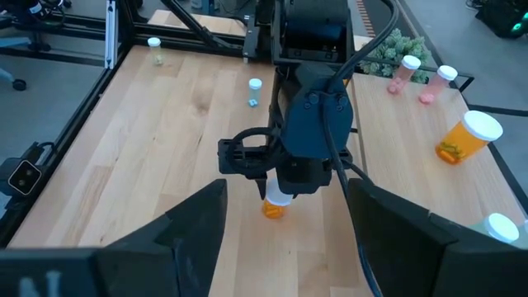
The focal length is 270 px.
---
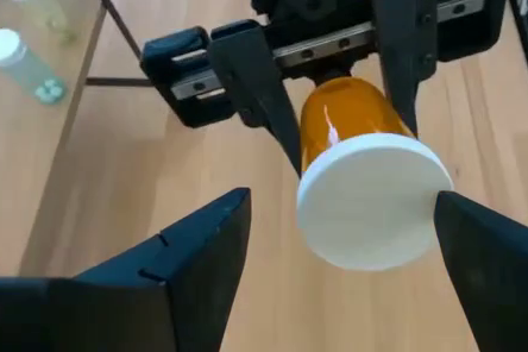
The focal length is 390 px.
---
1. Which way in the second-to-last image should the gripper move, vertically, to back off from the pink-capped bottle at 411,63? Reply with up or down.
Down
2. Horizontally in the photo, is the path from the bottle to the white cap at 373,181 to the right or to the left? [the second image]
Right
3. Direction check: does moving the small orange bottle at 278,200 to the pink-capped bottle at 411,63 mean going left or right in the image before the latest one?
Right
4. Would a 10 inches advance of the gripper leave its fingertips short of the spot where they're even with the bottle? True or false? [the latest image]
False
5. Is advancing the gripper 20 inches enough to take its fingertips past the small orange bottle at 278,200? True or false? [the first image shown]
True
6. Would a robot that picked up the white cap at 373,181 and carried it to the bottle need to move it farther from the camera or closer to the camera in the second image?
Farther
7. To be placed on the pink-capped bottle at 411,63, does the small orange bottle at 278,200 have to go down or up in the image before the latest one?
Up
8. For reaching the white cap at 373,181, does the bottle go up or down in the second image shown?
Down
